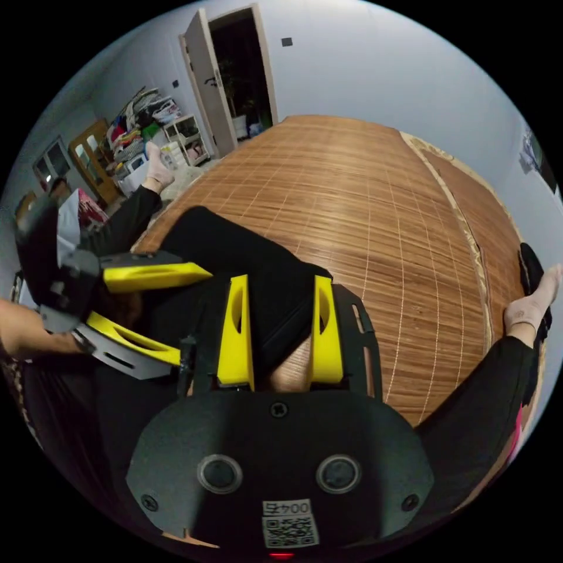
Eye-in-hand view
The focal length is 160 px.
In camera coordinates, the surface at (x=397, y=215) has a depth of 10 in.
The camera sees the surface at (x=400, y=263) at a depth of 8 in.
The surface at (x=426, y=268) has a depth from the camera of 8 in.
